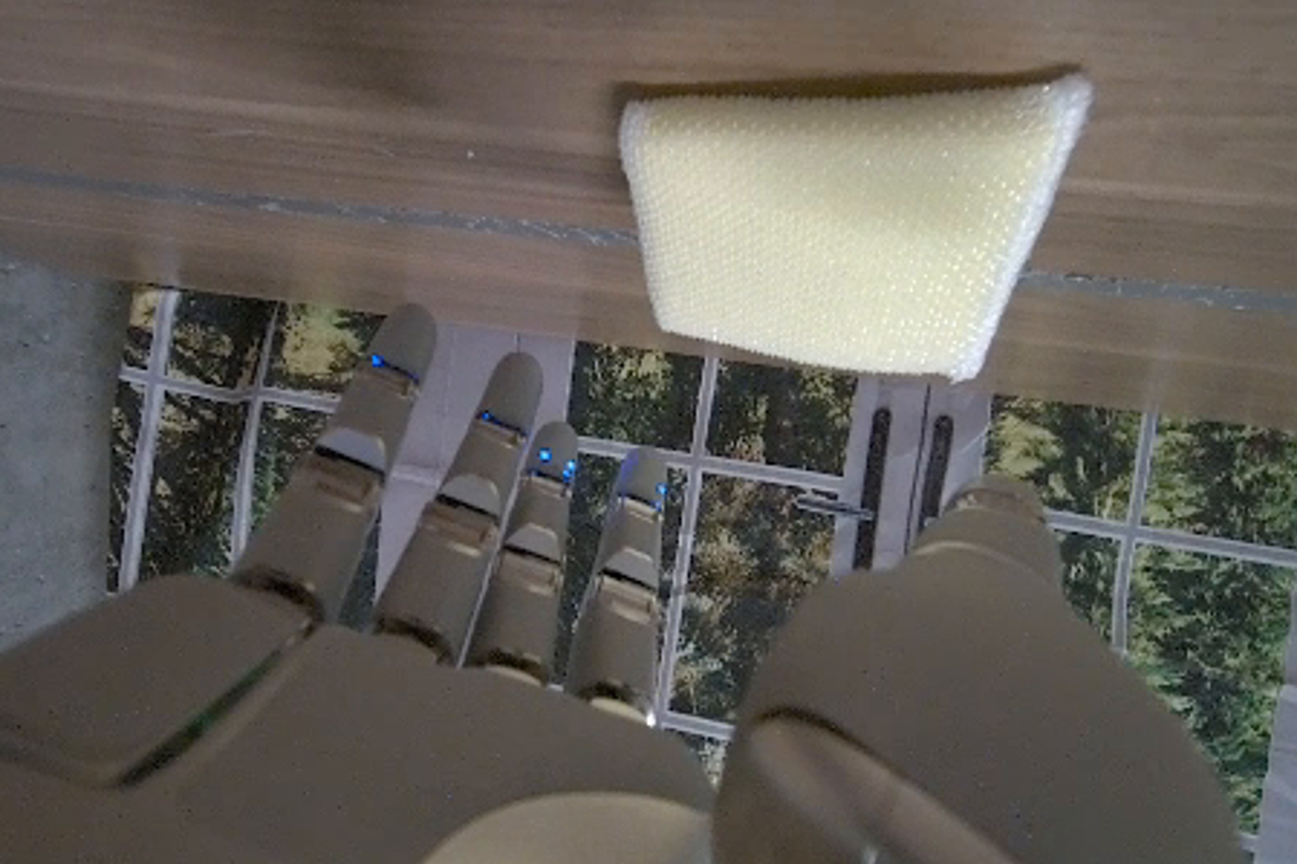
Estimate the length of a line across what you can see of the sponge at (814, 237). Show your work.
Real span ≈ 9.8 cm
Edge pixels: (641, 247), (1039, 226)
Span in the image = √((1039 − 641)² + (247 − 226)²) = 399 px
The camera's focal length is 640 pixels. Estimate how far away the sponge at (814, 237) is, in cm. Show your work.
Depth = focal length × real span ÷ span in the image = 640 × 9.8 ÷ 399 = 15.7 cm
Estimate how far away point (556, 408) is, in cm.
54.6
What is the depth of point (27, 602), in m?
0.592
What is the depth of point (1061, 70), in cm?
13.4
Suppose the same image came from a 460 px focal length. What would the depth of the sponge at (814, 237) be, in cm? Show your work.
Depth = focal length × real span ÷ span in the image = 460 × 9.8 ÷ 399 = 11.3 cm
